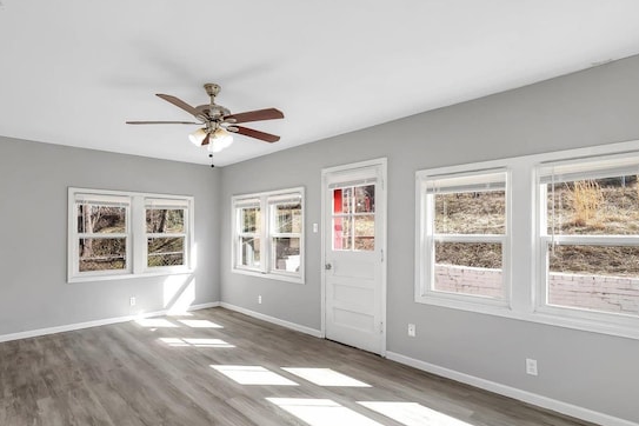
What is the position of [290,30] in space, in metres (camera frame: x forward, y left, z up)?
(2.19, 0.19, 1.13)

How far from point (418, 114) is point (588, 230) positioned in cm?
184

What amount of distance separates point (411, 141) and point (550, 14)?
1.78 meters

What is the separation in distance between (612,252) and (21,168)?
6403 mm

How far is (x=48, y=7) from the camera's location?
6.16 feet

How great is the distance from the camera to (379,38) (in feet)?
7.62

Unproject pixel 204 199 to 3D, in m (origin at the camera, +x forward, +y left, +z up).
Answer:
(6.28, 2.12, 0.24)

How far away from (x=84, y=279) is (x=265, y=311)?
2.71m

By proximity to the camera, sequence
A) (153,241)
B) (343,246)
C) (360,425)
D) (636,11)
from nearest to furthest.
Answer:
(636,11) → (360,425) → (343,246) → (153,241)

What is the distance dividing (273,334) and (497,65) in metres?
3.96

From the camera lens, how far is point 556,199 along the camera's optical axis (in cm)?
299

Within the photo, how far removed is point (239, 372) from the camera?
3.46 m

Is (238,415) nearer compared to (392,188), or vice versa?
(238,415)

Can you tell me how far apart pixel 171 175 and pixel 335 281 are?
11.1ft

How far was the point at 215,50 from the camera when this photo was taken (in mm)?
2384

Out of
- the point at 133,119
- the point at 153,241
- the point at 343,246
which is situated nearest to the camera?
the point at 133,119

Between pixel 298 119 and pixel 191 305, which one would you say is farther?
pixel 191 305

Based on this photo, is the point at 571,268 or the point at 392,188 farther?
the point at 392,188

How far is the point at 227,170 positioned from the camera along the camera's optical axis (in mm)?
6365

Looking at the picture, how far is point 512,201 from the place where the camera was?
3.16 m

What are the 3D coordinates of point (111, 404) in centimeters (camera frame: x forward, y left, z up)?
(275, 173, -159)

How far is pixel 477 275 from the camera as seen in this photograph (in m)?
3.40

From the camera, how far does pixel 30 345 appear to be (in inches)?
161
